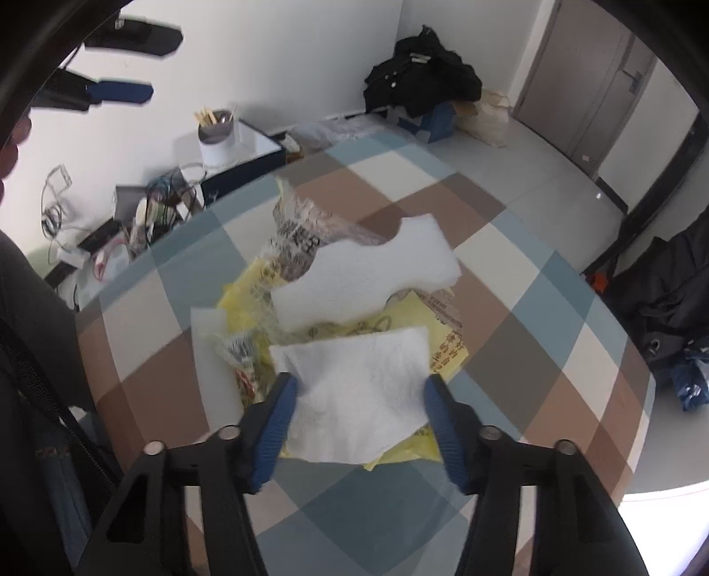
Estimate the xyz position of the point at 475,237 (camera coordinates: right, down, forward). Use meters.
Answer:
(0.094, -0.057, 0.207)

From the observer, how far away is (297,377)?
0.11 meters

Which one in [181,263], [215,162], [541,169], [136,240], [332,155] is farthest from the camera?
[541,169]

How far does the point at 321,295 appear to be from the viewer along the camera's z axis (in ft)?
0.40

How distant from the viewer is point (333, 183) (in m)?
0.22

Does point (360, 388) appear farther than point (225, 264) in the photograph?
No

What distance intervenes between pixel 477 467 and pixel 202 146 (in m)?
0.86

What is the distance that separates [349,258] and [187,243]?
144 mm

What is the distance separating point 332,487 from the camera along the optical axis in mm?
120

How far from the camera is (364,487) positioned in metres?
0.12

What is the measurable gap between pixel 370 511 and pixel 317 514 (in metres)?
0.03

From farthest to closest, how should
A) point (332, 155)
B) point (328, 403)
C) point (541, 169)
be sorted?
point (541, 169)
point (332, 155)
point (328, 403)

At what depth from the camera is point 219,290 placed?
0.16 m

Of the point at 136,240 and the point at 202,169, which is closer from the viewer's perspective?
the point at 136,240

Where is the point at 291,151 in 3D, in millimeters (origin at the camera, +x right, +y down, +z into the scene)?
(-211, -470, 709)

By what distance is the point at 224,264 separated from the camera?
172mm

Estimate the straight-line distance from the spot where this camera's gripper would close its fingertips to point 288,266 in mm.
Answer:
72

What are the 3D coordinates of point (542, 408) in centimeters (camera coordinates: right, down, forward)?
(12.2, 6.9, 14.7)

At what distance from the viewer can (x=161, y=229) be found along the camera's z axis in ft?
1.85

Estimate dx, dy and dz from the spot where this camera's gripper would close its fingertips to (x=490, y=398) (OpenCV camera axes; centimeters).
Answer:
(7.8, 2.0, 2.0)

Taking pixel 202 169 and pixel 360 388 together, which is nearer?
pixel 360 388

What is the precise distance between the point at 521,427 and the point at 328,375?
0.420ft

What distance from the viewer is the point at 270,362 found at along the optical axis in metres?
0.12

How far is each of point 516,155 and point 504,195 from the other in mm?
549

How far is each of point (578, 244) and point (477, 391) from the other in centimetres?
121.4

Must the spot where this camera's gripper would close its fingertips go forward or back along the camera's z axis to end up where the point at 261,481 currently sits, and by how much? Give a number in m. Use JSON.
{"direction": "back", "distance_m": 0.065}

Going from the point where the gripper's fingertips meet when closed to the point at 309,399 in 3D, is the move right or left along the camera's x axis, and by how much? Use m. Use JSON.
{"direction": "left", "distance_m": 0.024}
